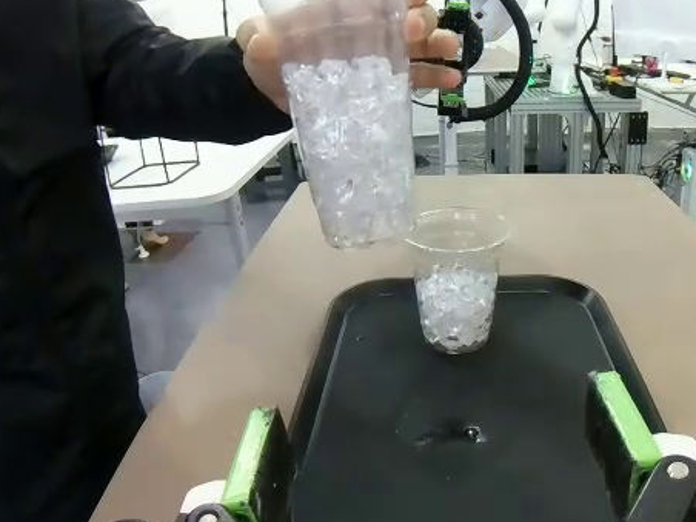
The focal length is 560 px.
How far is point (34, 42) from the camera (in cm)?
35.9
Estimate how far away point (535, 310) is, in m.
0.532
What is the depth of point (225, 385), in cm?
44.5
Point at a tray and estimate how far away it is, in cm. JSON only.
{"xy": [544, 471], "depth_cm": 34.6}
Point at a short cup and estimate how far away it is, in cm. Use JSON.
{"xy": [455, 284], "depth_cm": 43.3}
